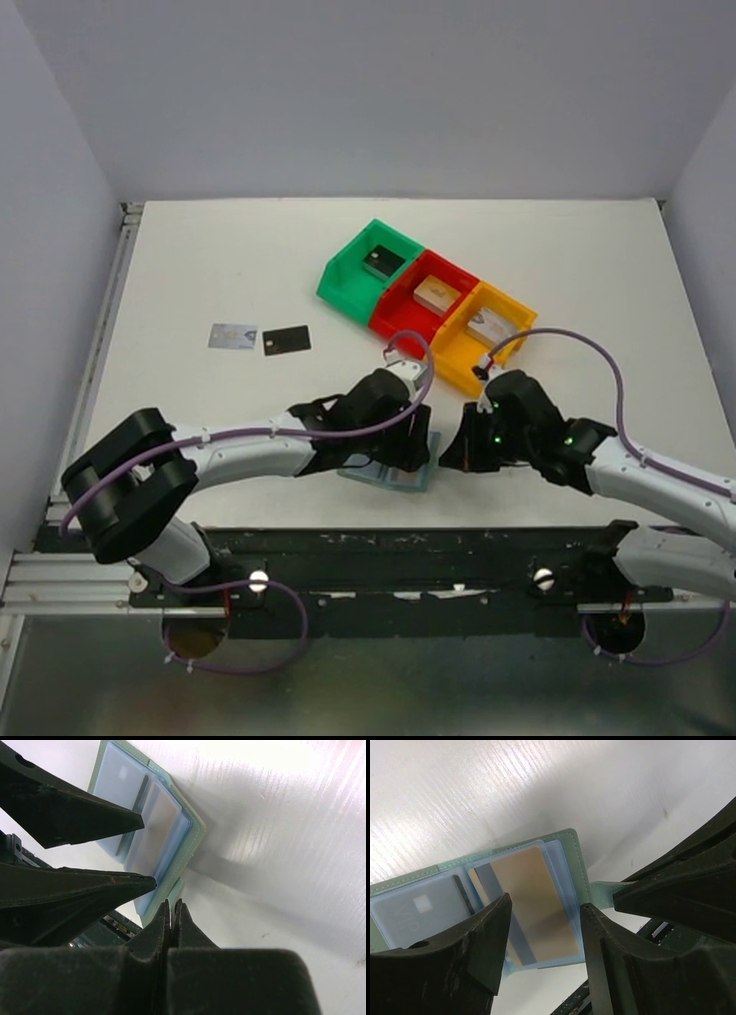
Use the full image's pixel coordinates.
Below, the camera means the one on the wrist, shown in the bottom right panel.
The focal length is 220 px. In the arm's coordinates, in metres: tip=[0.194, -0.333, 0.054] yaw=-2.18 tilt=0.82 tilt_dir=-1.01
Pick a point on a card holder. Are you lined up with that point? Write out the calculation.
Card holder: at (567, 855)
Going straight down, the gripper lands at: (541, 906)
Offset right in the picture: about 0.014 m
Offset up in the picture: about 0.034 m
Picture right, in the arm's axes = (cos(yaw), sin(yaw)) = (cos(-2.18), sin(-2.18)) = (-0.572, -0.820)
Picture up, in the arm's axes = (-sin(yaw), cos(yaw)) = (0.820, -0.572)
Move = offset right * picture right + offset up * picture up = 0.014 * (-0.572, -0.820) + 0.034 * (0.820, -0.572) = (0.020, -0.031) m
New position = tip + move = (0.194, -0.333) + (0.020, -0.031) = (0.214, -0.364) m
Length of the move = sqrt(0.020^2 + (-0.031)^2) = 0.037 m
Lined up (within 0.02 m)? 0.037 >= 0.02, so no
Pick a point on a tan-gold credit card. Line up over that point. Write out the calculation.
Tan-gold credit card: at (533, 900)
Going straight down, the gripper lands at: (541, 906)
Offset right in the picture: about -0.005 m
Offset up in the picture: about 0.004 m
Picture right, in the arm's axes = (cos(yaw), sin(yaw)) = (cos(-2.18), sin(-2.18)) = (-0.572, -0.820)
Picture up, in the arm's axes = (-sin(yaw), cos(yaw)) = (0.820, -0.572)
Move = offset right * picture right + offset up * picture up = -0.005 * (-0.572, -0.820) + 0.004 * (0.820, -0.572) = (0.006, 0.002) m
New position = tip + move = (0.194, -0.333) + (0.006, 0.002) = (0.200, -0.331) m
Length of the move = sqrt(0.006^2 + 0.002^2) = 0.006 m
Already lined up (within 0.02 m)? 0.006 < 0.02, so yes
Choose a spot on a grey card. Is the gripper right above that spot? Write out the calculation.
Grey card: at (421, 905)
Going straight down, the gripper lands at: (541, 906)
Offset right in the picture: about -0.076 m
Offset up in the picture: about 0.003 m
Picture right, in the arm's axes = (cos(yaw), sin(yaw)) = (cos(-2.18), sin(-2.18)) = (-0.572, -0.820)
Picture up, in the arm's axes = (-sin(yaw), cos(yaw)) = (0.820, -0.572)
Move = offset right * picture right + offset up * picture up = -0.076 * (-0.572, -0.820) + 0.003 * (0.820, -0.572) = (0.046, 0.061) m
New position = tip + move = (0.194, -0.333) + (0.046, 0.061) = (0.240, -0.272) m
Length of the move = sqrt(0.046^2 + 0.061^2) = 0.076 m
Lined up (within 0.02 m)? 0.076 >= 0.02, so no
